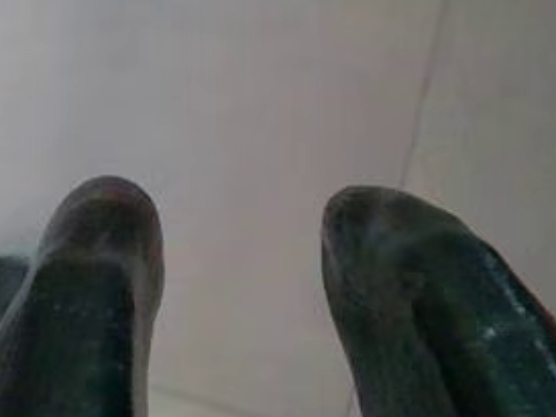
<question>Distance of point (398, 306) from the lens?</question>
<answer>7.6 centimetres</answer>
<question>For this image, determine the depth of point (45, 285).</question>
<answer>7.1 centimetres</answer>
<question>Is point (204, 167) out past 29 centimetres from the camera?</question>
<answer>Yes</answer>
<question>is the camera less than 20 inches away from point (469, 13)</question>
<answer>No</answer>
